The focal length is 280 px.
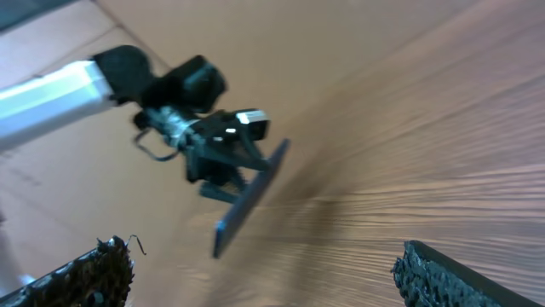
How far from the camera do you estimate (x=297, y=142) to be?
2.151ft

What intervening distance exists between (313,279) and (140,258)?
2.561 feet

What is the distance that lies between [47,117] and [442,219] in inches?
17.15

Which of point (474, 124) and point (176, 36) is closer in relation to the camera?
point (474, 124)

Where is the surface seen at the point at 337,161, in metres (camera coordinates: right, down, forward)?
(0.113, 0.016, 0.463)

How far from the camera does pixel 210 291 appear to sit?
0.495 m

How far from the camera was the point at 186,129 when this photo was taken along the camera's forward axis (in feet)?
1.076

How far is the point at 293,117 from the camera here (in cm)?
81.3

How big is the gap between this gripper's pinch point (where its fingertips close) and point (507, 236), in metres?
0.215

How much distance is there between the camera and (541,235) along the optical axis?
0.636 feet

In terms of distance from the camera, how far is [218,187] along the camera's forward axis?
1.239 ft

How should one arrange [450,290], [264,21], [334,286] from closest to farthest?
[450,290] → [334,286] → [264,21]

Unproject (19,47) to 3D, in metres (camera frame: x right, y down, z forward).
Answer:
(-0.770, -0.322, 0.841)

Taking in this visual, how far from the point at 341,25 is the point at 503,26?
304mm

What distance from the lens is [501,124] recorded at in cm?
27.4

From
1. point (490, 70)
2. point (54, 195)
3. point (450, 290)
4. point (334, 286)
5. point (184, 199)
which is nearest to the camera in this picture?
point (450, 290)

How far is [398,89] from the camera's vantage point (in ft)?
1.538

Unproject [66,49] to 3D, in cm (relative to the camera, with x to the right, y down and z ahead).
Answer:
(-67.1, -34.1, 90.4)

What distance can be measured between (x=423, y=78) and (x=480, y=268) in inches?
12.49

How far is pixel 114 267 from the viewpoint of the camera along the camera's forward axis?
0.082 m

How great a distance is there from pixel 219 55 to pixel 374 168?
0.651m

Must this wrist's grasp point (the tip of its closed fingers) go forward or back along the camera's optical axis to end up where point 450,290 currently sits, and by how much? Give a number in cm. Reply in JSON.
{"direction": "back", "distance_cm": 2.4}

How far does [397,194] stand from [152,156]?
0.890m

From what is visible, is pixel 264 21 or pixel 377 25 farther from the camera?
pixel 264 21

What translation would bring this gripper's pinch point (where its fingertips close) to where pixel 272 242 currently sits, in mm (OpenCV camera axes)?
(4, 112, 353)

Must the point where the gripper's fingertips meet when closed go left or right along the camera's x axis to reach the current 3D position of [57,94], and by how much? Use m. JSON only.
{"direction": "left", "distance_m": 0.247}

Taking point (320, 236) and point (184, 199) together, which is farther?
point (184, 199)
